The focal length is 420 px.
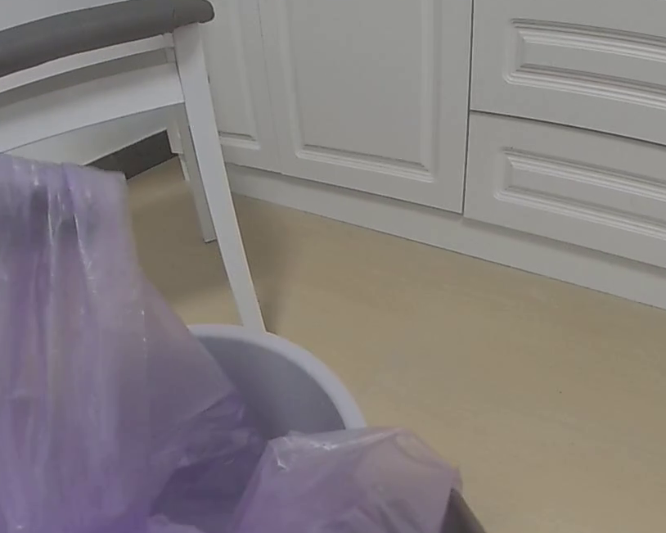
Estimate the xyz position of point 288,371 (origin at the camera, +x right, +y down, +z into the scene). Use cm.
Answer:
(-2.8, 6.3, 25.6)

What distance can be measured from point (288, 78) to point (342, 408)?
2.230ft

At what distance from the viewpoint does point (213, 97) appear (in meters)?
0.89

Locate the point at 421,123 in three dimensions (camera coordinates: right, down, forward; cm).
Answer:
(13.5, -22.5, 63.4)

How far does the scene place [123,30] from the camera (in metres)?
0.31

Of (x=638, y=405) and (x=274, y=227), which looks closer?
(x=638, y=405)

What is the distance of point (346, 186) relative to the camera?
31.44 inches

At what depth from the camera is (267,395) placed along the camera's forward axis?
27.9 cm

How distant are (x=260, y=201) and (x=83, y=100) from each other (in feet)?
2.15

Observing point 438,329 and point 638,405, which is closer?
point 638,405

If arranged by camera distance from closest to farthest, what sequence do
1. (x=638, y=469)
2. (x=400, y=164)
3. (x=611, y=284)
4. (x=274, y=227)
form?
(x=638, y=469) → (x=611, y=284) → (x=400, y=164) → (x=274, y=227)

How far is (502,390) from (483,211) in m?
0.30

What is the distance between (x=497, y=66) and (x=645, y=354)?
45.4cm

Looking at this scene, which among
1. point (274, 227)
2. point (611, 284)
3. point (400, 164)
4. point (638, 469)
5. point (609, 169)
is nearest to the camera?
point (638, 469)

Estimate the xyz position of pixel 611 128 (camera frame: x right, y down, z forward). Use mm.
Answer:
(356, -182, 459)

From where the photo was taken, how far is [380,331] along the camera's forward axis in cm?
59.8

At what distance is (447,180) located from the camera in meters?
0.66

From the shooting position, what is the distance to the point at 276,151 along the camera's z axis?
0.86 metres

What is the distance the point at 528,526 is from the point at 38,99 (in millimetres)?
592

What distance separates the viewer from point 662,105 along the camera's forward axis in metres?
0.40

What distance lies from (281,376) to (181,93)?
0.28 metres

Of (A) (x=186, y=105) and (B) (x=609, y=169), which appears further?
(B) (x=609, y=169)

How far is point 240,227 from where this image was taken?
2.957 feet
